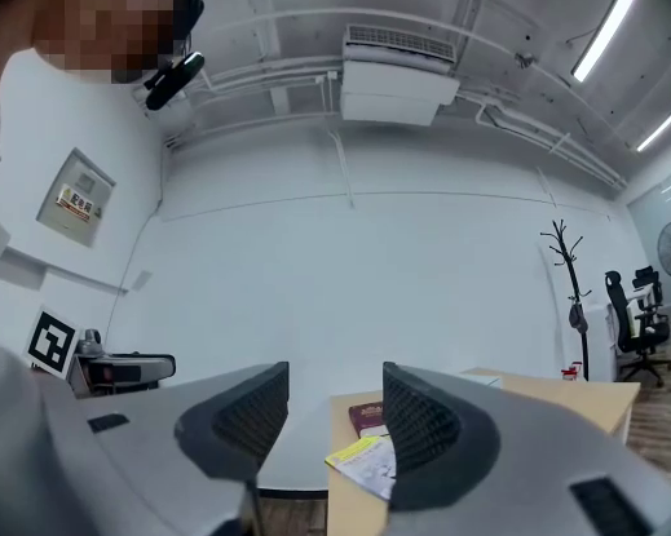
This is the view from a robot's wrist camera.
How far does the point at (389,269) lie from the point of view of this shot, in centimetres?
125.9 cm.
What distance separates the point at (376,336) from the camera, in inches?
44.5 in.
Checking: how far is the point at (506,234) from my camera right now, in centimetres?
137.2 cm.
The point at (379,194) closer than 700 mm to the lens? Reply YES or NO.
NO.
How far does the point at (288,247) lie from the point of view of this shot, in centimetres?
129.3 cm.
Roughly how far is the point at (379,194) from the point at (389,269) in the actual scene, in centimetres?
60.9 cm.
